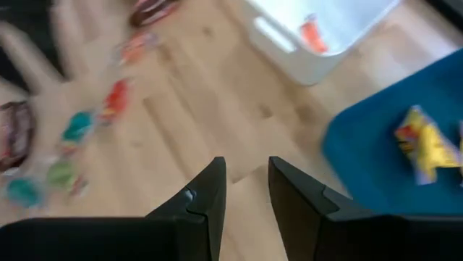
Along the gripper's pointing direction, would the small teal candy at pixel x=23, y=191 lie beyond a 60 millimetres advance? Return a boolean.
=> True
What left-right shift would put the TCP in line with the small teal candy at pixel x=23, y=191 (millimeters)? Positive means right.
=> -255
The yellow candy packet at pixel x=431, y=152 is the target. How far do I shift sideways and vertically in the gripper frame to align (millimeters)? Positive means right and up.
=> (+195, -51)
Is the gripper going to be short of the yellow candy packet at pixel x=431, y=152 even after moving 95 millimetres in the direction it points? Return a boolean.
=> True
